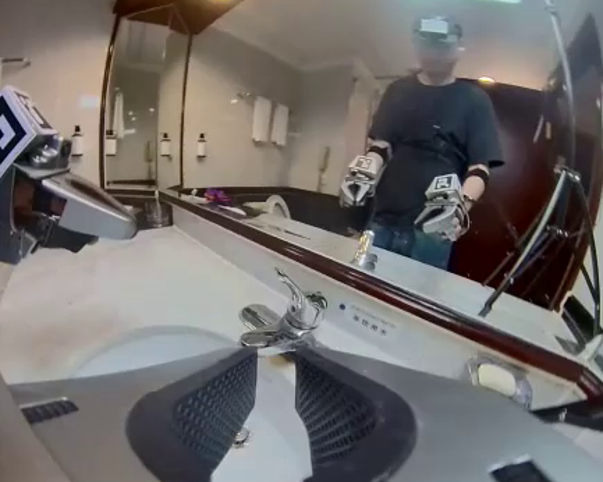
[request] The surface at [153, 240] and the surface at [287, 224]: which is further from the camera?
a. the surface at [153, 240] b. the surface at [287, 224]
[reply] b
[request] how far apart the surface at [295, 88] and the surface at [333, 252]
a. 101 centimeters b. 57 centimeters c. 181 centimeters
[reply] c
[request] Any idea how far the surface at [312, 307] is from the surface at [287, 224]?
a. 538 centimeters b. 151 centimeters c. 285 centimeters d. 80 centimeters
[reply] d
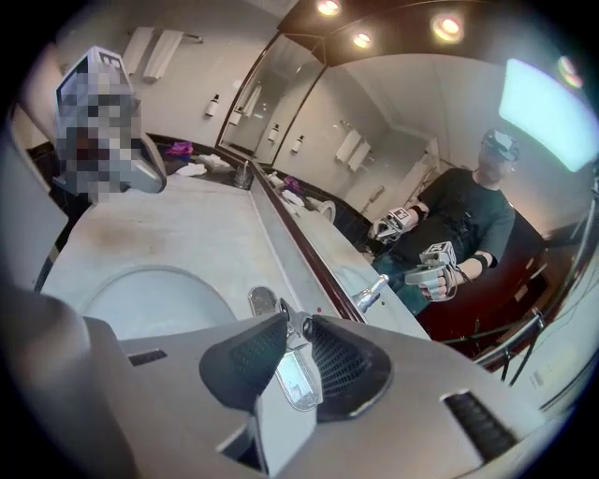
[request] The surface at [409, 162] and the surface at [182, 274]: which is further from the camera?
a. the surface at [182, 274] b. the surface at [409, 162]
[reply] b
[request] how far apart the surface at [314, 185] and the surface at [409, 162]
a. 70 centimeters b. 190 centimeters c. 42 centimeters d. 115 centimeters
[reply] d
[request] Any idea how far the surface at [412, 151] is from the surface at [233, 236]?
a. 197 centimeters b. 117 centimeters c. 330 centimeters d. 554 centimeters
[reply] a
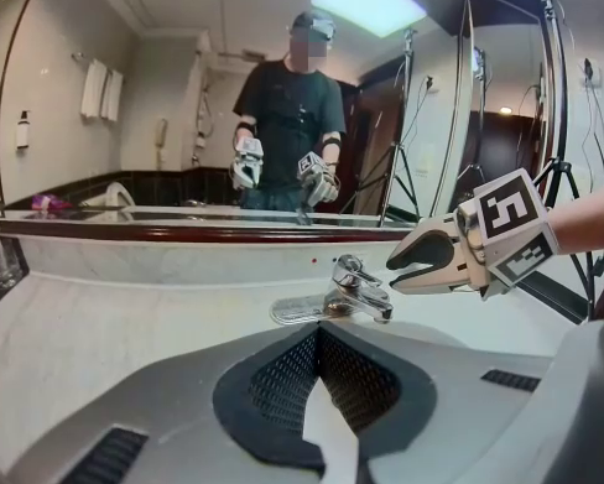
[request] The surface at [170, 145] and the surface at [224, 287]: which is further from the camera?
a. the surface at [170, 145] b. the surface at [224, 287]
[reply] a
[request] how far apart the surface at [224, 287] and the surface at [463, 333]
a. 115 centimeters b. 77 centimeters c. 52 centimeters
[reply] c
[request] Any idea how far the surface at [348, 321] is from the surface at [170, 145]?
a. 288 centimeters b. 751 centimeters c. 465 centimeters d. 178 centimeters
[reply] d
